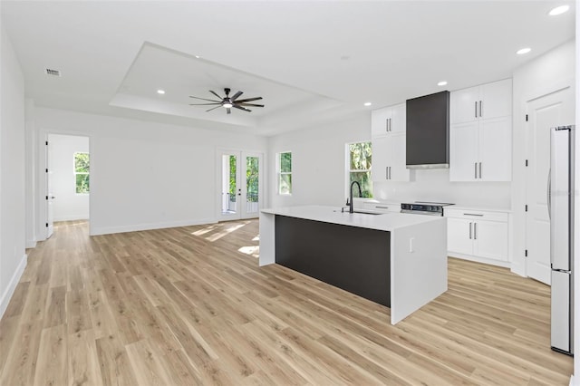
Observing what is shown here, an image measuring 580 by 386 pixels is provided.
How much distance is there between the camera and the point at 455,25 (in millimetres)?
2863

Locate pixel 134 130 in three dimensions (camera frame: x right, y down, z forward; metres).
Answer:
(-3.83, -1.53, 7.20)

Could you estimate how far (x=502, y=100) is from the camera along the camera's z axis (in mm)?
4344

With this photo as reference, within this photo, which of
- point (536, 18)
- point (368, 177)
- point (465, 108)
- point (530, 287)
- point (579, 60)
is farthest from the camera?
point (368, 177)

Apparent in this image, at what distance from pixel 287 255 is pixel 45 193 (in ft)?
18.1

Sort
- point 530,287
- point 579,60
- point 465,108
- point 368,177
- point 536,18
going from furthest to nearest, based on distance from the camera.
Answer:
point 368,177, point 465,108, point 530,287, point 536,18, point 579,60

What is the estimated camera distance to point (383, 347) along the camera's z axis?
2182 mm

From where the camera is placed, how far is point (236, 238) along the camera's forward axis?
626 centimetres

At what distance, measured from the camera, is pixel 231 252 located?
16.7ft

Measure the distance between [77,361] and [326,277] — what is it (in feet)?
8.08

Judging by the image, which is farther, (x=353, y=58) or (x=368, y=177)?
(x=368, y=177)

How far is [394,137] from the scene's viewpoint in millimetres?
5773

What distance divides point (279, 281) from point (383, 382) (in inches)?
77.9

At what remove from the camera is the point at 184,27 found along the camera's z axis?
2896mm

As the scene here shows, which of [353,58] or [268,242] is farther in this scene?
[268,242]

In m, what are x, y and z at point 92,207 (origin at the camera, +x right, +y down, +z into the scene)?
(-4.47, 0.34, 6.64)

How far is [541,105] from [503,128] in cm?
80

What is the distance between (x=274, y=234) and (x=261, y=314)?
5.85 feet

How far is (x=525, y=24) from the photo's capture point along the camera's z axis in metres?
2.84

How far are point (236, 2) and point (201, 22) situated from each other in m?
0.50

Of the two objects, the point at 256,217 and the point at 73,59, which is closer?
the point at 73,59

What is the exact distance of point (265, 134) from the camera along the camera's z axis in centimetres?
934

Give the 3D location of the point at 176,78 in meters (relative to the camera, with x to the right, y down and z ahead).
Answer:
(-1.97, -1.98, 5.06)
